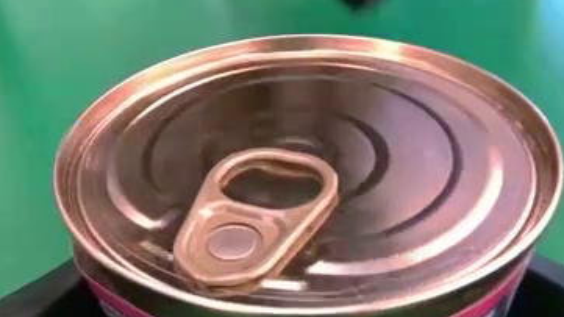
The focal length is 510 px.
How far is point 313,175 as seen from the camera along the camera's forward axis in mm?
85

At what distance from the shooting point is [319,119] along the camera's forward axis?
0.097m

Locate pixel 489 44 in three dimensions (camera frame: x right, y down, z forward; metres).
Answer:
(0.093, -0.051, 0.233)

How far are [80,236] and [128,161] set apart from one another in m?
0.020

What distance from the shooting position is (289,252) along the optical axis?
7.1 centimetres

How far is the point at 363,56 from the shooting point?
0.111 meters

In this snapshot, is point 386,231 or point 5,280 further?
point 5,280

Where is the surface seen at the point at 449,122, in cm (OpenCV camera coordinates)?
(3.0, -0.6, 9.3)

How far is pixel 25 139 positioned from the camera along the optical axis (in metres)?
0.200

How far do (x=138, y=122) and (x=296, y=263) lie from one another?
0.150 ft

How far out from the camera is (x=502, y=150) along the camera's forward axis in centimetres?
8.6

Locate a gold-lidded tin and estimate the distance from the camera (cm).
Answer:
[306, 233], 7.4 cm

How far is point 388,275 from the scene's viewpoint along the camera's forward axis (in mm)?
68

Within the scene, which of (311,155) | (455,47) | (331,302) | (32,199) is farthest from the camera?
(455,47)

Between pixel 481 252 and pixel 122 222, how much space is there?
53mm

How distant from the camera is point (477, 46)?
23.3cm

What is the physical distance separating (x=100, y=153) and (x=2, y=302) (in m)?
0.030

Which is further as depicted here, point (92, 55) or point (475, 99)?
point (92, 55)
